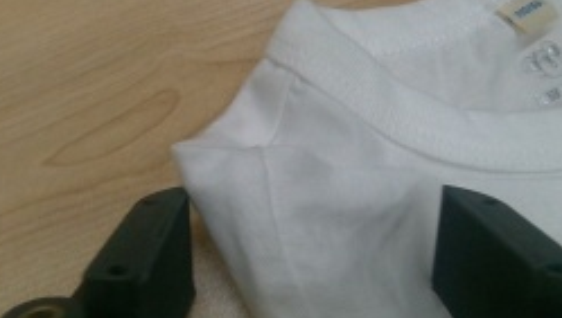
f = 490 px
Q: Estimate the true distance between the spot at (x=32, y=37) and the shoulder fabric @ (x=328, y=208). Answer in cm. Roughly is fine. Reply in plain English.
A: Looks like 9 cm.
Q: What depth would a depth sensor at the camera report for the shoulder fabric @ (x=328, y=208) in cm? Roughly is fine. Reply in plain English.
A: Estimated at 9 cm.
Q: If you stretched a string from the spot at (x=163, y=242) straight to the spot at (x=172, y=140), how long would it be in cm? Roughly is fine. Reply in plain English.
A: approx 5 cm
